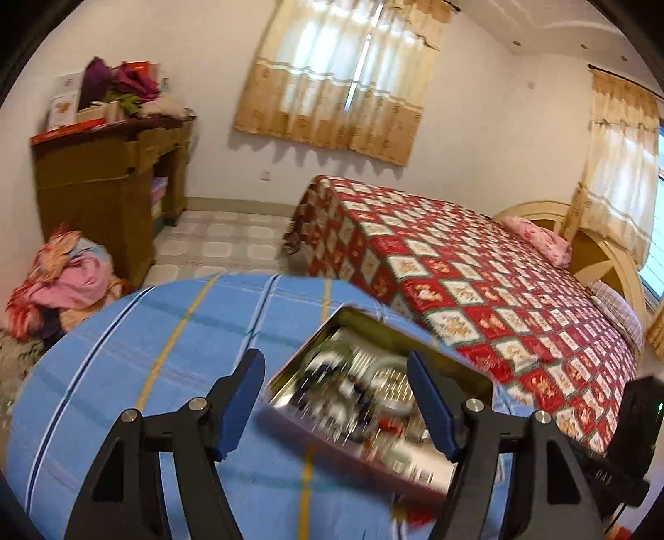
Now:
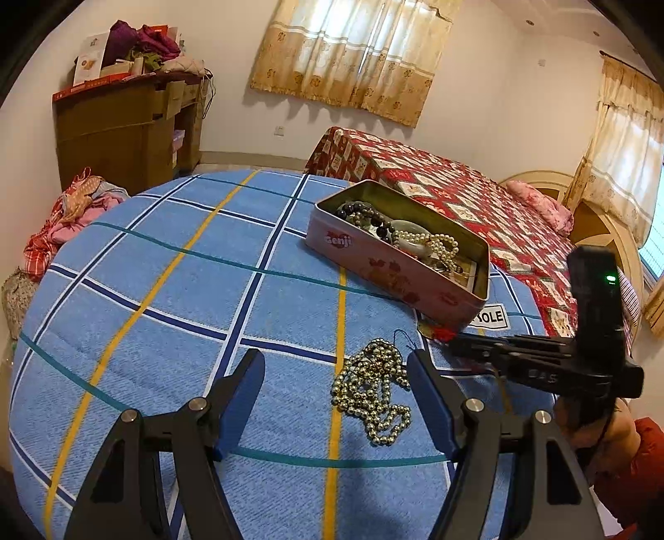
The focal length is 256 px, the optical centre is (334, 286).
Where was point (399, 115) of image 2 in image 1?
[389, 155]
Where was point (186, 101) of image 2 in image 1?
[165, 148]
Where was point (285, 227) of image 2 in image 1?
hidden
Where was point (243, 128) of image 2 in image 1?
[229, 173]
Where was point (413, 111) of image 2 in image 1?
[403, 149]
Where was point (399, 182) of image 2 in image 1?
[389, 256]
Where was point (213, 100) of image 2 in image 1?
[199, 142]
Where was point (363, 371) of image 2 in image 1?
out of view
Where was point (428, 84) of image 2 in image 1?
[418, 119]
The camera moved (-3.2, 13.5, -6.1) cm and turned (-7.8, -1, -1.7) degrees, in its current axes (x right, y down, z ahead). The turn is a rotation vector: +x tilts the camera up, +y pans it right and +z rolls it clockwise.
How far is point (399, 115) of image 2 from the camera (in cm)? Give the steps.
Same point in image 1: (389, 155)
Lens distortion: too large to triangulate
Estimated depth ≈ 184.8 cm
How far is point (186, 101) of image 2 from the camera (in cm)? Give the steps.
Same point in image 1: (165, 148)
Lens distortion: too large to triangulate
Estimated depth ≈ 101.6 cm
